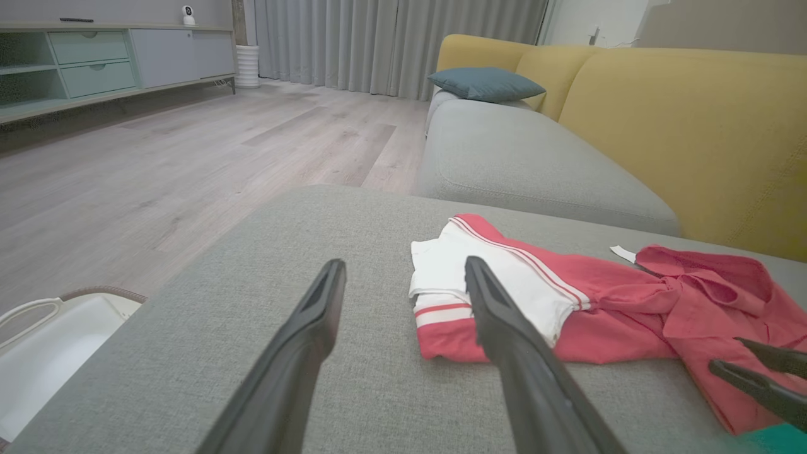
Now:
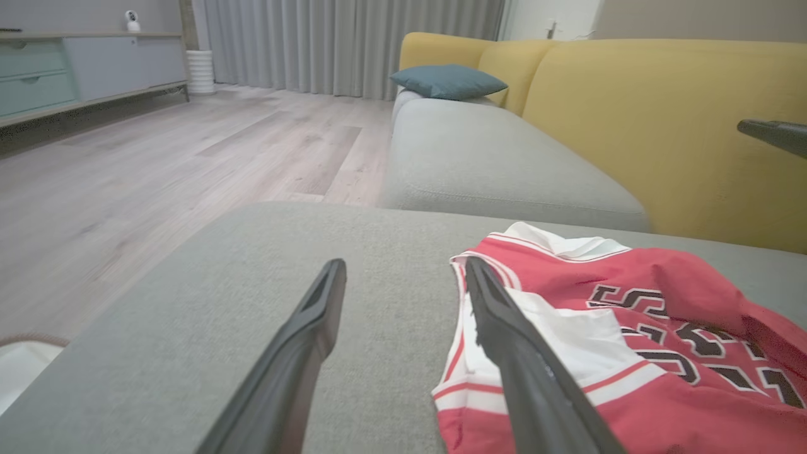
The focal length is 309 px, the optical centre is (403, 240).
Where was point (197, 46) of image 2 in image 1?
[245, 41]
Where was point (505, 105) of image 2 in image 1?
[541, 109]
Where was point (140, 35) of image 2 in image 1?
[196, 29]
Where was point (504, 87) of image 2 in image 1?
[542, 91]
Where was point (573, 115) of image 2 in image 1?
[610, 122]
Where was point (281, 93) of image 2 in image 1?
[320, 90]
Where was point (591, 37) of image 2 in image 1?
[634, 45]
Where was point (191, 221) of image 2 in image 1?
[238, 203]
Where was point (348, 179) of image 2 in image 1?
[382, 174]
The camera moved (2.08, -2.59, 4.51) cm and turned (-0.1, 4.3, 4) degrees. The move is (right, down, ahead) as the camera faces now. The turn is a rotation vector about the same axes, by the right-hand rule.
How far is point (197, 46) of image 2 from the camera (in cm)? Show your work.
Same point in image 1: (245, 41)
Lens distortion: too large to triangulate
Depth by eye ≈ 269.1 cm
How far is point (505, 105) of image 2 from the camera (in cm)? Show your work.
Same point in image 1: (541, 109)
Lens distortion: small
With the camera's turn undone = (541, 109) rotated by (0.1, -4.3, -4) degrees = (505, 104)
Disparity in y = 104 - 105 = -1 px, too small to triangulate
Depth by eye ≈ 170.0 cm
